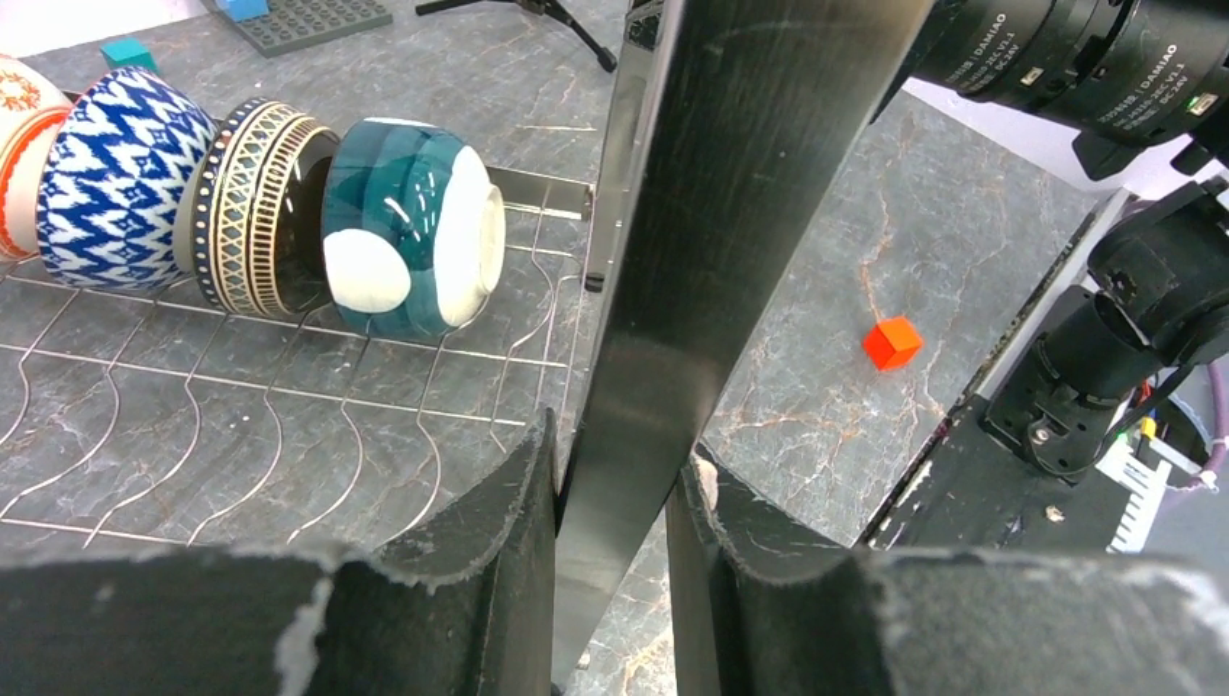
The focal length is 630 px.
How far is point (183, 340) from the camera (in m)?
0.371
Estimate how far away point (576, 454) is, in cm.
10.7
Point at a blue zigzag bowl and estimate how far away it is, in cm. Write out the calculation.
Location: (134, 138)
Endpoints: (101, 286), (146, 72)
Size in the image = sqrt((146 - 101)^2 + (286 - 72)^2) = 219 px
Real size: about 10.4 cm
Distance from the camera = focal length * real size / size in the image = 630 * 10.4 / 219 = 29.9 cm
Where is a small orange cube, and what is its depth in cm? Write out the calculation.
Location: (893, 341)
Endpoints: (871, 358), (914, 328)
Size in the image = sqrt((914 - 871)^2 + (358 - 328)^2) = 52 px
Real size: about 3.5 cm
Distance from the camera = focal length * real size / size in the image = 630 * 3.5 / 52 = 42.4 cm
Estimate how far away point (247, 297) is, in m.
0.299
